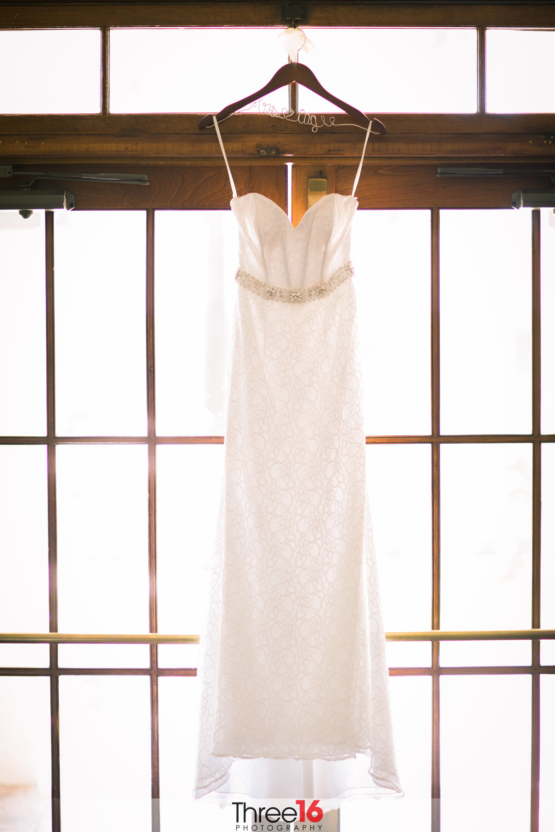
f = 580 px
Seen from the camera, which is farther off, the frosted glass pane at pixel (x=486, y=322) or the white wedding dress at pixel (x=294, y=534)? The frosted glass pane
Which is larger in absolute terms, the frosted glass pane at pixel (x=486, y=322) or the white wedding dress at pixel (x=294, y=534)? The white wedding dress
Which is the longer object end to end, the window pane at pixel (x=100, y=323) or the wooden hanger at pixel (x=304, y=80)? The window pane
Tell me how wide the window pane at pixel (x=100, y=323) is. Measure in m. Roughly 0.25m
